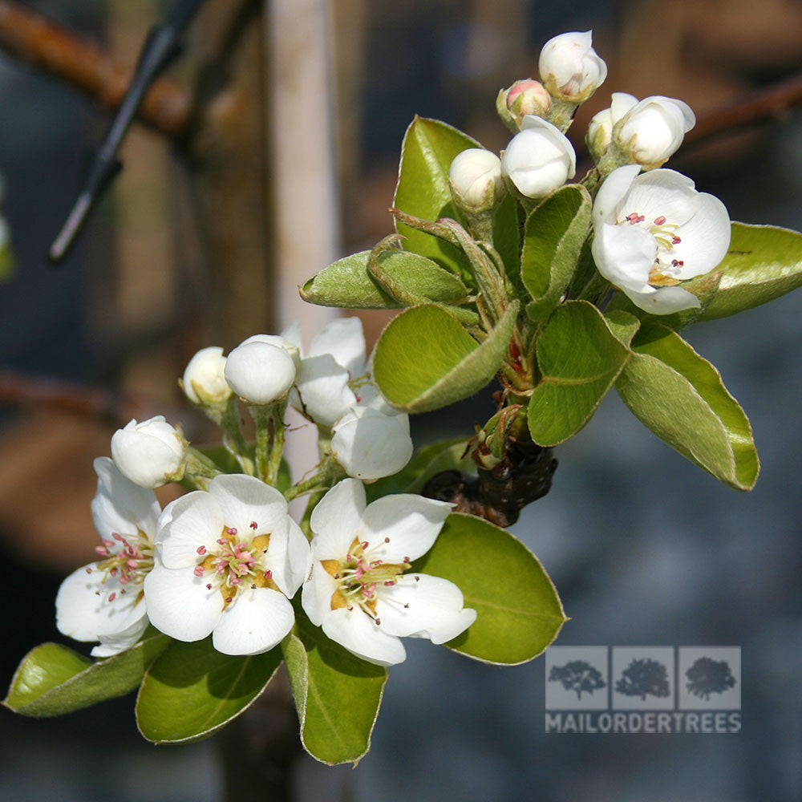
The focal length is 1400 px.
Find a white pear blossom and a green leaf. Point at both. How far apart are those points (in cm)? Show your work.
White pear blossom: pixel (115, 570), depth ≈ 26.4 cm
Green leaf: pixel (368, 291), depth ≈ 23.7 cm
Difference across the image ≈ 7.0 cm
Depth difference = 26.4 - 23.7 = 2.7 cm
Total distance = sqrt(difference across the image^2 + depth difference^2) = sqrt(7.0^2 + 2.7^2) = 7.5 cm
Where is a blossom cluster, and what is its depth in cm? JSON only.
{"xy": [252, 520], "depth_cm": 24.4}
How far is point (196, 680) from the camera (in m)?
0.247
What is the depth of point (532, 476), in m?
0.247
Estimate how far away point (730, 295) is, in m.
0.238
